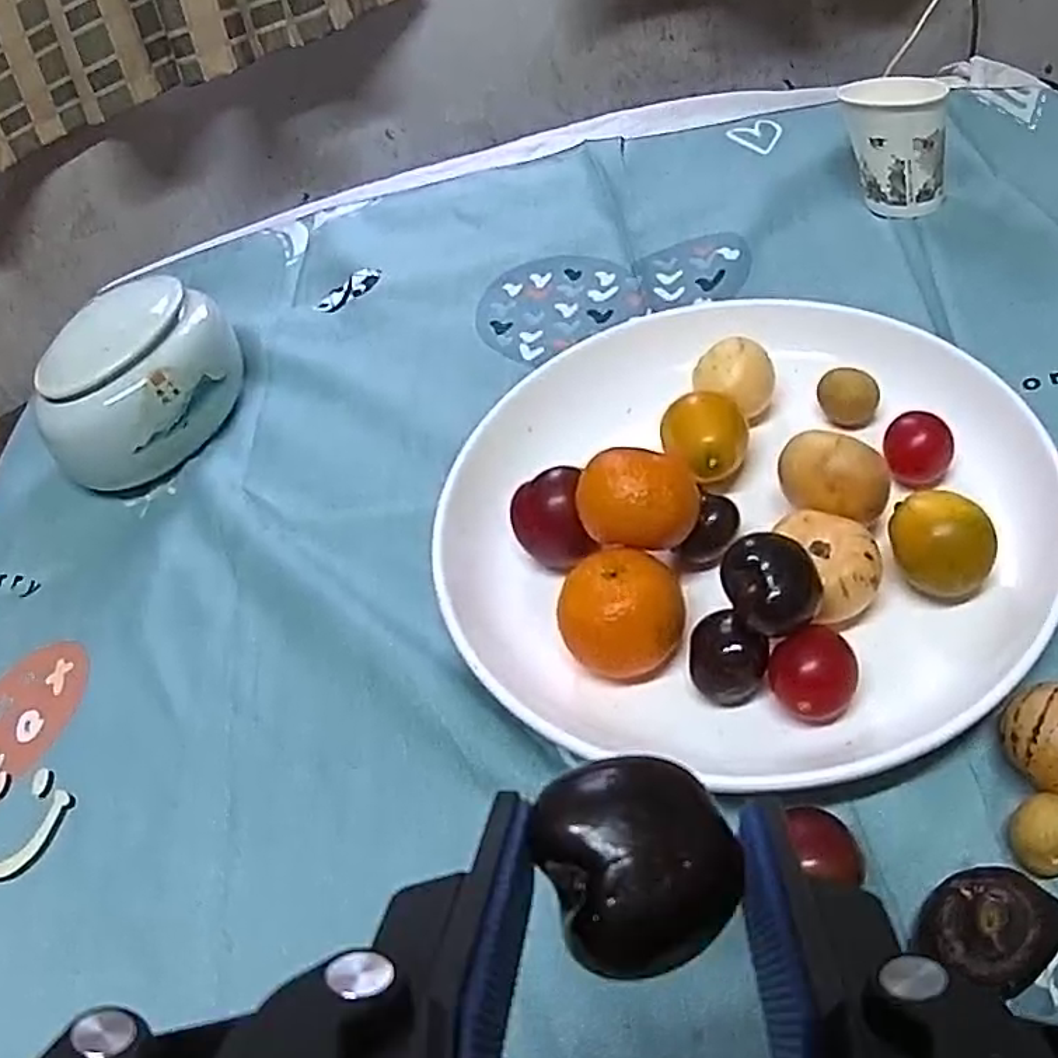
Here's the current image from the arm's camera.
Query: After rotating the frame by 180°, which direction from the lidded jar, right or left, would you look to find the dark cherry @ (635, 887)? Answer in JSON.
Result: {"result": "left"}
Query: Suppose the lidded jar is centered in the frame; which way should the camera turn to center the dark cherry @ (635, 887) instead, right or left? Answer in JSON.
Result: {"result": "right"}
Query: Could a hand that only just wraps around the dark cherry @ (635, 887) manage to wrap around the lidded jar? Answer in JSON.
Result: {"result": "no"}
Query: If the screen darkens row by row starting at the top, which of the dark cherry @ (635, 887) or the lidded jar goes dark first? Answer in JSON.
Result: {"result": "the lidded jar"}
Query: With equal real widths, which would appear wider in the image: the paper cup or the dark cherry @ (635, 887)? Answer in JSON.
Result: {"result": "the dark cherry"}
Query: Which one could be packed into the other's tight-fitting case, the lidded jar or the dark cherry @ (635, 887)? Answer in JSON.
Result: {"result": "the dark cherry"}
